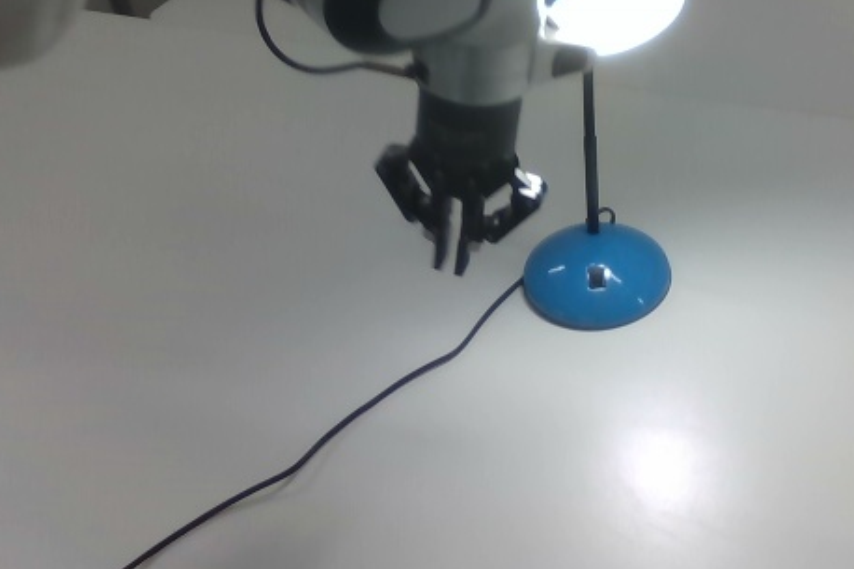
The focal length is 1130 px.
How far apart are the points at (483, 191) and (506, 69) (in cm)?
12.3
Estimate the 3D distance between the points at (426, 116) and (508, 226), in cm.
11.5
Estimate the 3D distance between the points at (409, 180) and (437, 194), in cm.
3.4
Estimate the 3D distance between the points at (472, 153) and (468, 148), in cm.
0.6
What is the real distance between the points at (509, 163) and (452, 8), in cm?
18.0
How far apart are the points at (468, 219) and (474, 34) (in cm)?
17.5
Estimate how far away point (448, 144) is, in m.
0.791
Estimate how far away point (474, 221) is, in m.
0.848
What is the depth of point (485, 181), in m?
0.833
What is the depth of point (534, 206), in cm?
83.2
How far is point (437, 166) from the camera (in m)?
0.832
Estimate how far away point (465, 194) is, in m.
0.837
